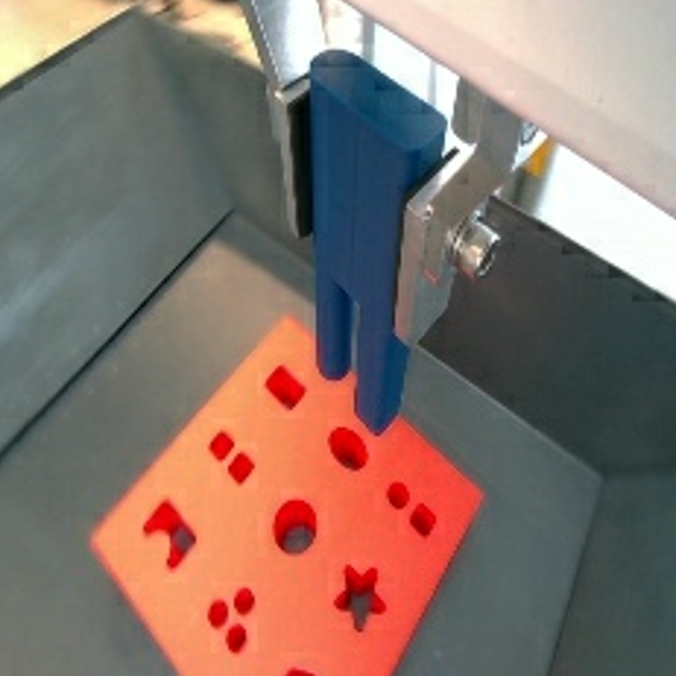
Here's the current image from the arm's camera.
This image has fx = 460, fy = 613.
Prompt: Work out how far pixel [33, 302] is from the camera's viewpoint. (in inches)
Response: About 18.5 in.

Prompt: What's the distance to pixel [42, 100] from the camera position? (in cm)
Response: About 48.9 cm.

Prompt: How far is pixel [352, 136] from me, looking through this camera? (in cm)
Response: About 11.9 cm.

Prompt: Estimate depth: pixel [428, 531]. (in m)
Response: About 0.388 m.

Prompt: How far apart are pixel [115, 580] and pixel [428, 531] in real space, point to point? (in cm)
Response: About 27.6 cm.

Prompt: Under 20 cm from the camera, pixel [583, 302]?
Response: Nope.

